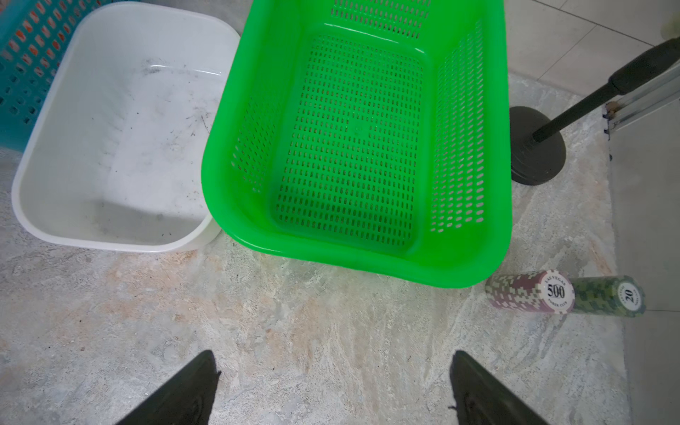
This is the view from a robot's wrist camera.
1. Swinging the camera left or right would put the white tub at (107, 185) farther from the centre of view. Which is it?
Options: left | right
right
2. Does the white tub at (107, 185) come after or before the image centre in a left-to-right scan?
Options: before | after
before
